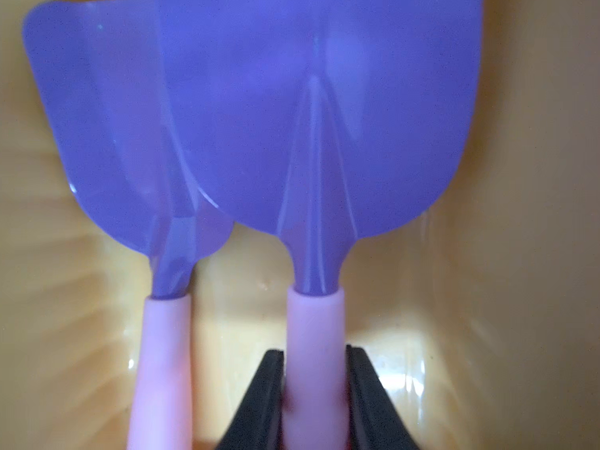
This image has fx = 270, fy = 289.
EE-frame vertical error the purple shovel at (316, 118)	77 millimetres up.
the purple shovel at (316, 118) along-axis offset from the jaw tips	16 millimetres.
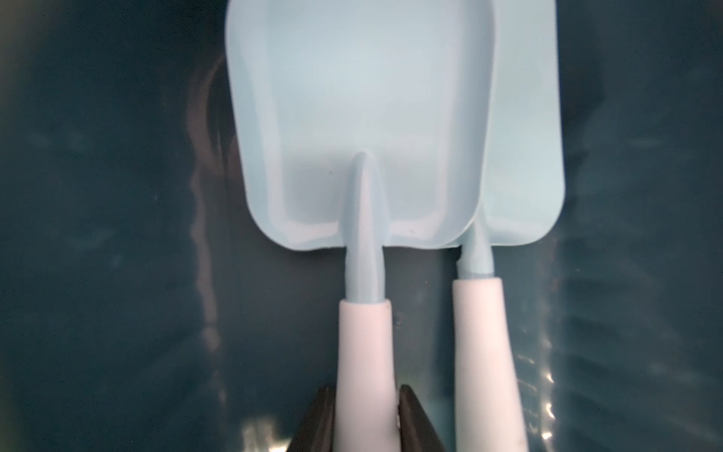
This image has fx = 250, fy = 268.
EE-frame vertical error the light-blue shovel at (359, 118)	83 millimetres up.
the light-blue shovel at (359, 118) along-axis offset from the jaw tips	27 millimetres.
